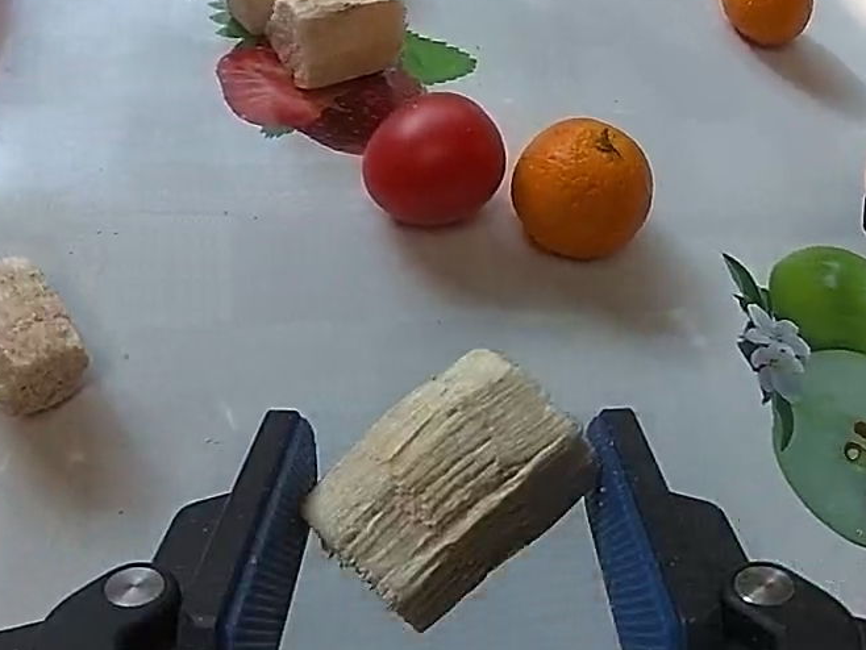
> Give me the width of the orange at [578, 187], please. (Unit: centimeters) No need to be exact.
3 centimeters
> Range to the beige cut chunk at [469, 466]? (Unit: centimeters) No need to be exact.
11 centimeters
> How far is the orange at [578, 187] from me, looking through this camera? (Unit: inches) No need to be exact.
7 inches
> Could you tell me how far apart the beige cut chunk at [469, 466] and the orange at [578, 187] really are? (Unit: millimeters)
95 millimeters
